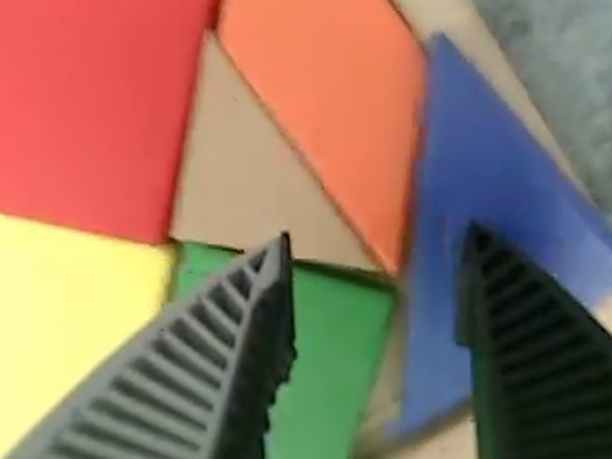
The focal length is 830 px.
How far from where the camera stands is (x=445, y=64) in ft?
0.40

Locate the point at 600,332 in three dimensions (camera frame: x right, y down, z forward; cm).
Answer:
(3.6, 1.3, 10.2)

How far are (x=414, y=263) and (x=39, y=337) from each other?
0.06 metres

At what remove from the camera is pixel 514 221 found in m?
0.13

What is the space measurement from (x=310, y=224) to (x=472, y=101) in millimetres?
32

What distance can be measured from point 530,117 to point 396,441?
59 mm

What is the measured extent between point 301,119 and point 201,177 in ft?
0.06

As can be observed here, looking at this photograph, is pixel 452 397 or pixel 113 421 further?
pixel 452 397

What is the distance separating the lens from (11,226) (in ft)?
0.45

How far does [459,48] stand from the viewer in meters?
0.12

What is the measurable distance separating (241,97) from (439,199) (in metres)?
0.04

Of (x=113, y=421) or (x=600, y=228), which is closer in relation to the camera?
(x=113, y=421)

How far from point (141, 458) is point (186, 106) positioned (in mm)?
59

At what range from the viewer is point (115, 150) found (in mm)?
131

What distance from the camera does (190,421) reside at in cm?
9.2

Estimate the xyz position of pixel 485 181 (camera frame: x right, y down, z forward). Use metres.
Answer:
(0.028, -0.007, 0.127)

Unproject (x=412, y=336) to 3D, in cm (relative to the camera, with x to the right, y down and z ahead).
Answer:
(1.7, 1.7, 13.7)

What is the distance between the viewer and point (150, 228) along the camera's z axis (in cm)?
13.4

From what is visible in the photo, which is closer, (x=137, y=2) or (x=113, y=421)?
(x=113, y=421)

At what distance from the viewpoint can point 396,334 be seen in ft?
0.45

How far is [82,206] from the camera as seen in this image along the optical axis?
13.4cm
